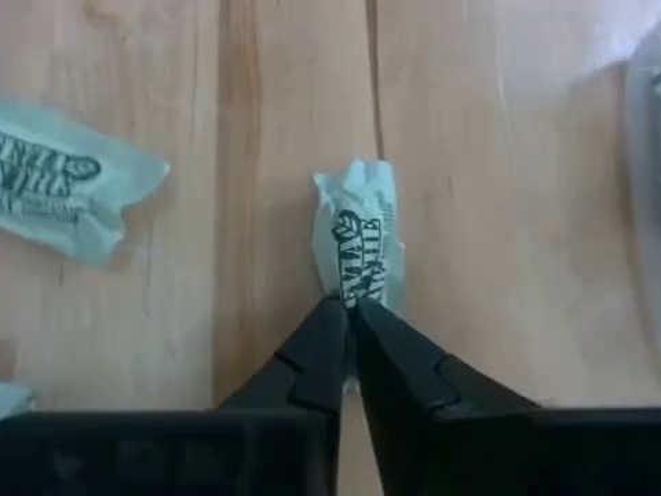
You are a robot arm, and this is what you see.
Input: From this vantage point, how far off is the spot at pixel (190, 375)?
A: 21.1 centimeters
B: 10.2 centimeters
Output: B
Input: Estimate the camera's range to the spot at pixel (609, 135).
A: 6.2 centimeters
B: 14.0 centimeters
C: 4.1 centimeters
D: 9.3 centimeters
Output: B
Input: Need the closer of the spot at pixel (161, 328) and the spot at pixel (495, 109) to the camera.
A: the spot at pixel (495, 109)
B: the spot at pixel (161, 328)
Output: B
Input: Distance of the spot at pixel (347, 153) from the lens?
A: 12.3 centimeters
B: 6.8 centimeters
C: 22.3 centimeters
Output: A
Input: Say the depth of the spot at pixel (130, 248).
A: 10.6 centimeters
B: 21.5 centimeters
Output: A
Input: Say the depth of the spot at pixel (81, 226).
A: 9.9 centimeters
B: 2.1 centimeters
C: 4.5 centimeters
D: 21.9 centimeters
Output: A
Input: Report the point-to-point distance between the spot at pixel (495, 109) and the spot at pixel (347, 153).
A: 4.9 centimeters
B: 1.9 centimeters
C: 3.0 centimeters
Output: A
